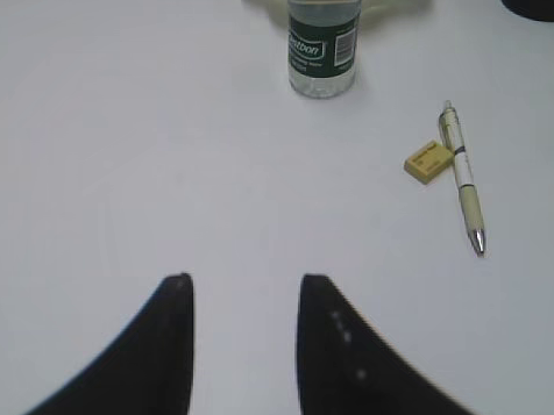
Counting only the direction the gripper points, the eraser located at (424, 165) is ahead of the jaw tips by 30 centimetres.
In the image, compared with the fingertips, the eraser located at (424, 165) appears higher.
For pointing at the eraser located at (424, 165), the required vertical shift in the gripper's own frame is down.
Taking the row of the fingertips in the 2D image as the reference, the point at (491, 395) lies below it.
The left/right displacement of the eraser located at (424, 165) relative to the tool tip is 14 centimetres right.
